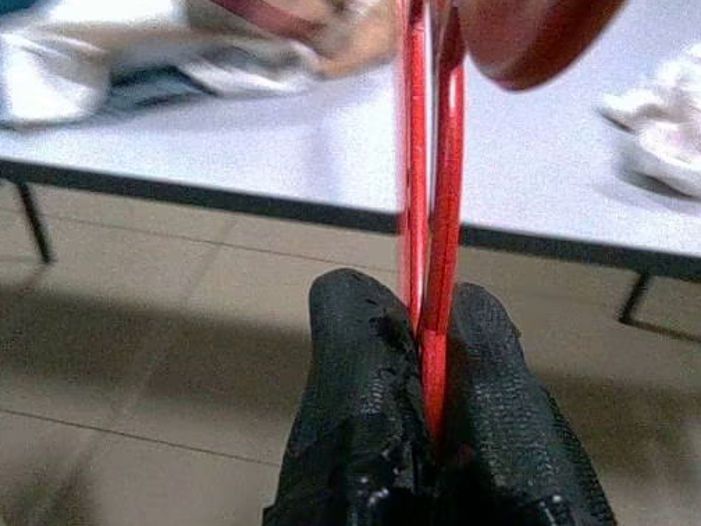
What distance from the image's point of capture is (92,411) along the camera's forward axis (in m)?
0.99

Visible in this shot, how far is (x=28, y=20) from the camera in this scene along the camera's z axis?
0.33 metres

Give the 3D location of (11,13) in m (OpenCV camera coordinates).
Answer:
(-0.215, -0.159, 0.362)

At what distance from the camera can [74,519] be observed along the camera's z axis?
0.86 meters

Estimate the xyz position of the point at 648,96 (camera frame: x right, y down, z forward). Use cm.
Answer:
(21.1, -11.7, 38.8)

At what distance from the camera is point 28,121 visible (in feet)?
1.06

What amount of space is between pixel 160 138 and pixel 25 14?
0.441 feet

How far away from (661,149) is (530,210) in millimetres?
115

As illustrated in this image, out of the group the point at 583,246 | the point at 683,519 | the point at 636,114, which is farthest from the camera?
the point at 683,519

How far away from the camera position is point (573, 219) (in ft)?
0.95

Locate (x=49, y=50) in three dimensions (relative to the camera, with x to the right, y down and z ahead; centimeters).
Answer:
(-17.6, -12.4, 33.3)

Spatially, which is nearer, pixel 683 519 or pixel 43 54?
pixel 43 54

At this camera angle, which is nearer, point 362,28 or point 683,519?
point 362,28

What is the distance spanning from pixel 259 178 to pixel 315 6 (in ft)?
0.47

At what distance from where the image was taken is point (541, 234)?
0.917 feet

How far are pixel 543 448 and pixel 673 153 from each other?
34.3 centimetres

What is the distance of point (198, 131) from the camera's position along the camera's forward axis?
34.6 centimetres

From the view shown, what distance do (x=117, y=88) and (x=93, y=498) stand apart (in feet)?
2.46

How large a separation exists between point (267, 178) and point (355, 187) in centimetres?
4.8

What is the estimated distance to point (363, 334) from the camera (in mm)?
71

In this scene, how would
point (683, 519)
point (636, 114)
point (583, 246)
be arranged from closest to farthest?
point (583, 246), point (636, 114), point (683, 519)

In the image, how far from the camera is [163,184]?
0.30 m
